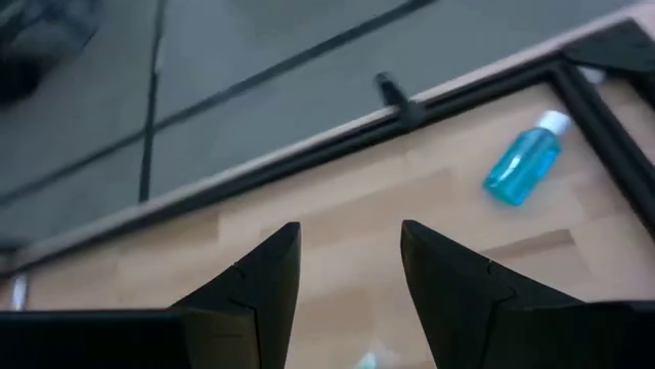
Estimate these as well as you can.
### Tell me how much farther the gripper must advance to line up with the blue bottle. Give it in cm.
18.3

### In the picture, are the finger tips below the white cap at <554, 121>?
Yep.

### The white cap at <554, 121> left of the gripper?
Nope.

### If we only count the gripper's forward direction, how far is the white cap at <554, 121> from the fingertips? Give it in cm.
20.2

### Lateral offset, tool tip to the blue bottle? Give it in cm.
right: 16.6

